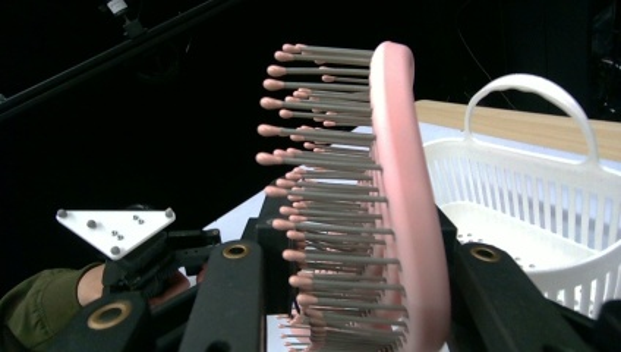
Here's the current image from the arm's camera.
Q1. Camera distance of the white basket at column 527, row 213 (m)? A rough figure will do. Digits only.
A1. 0.25

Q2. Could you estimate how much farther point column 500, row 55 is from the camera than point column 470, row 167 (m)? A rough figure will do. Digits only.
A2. 0.89

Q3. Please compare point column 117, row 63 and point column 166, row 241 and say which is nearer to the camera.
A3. point column 166, row 241

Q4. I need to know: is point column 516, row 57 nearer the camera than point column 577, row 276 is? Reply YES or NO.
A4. NO

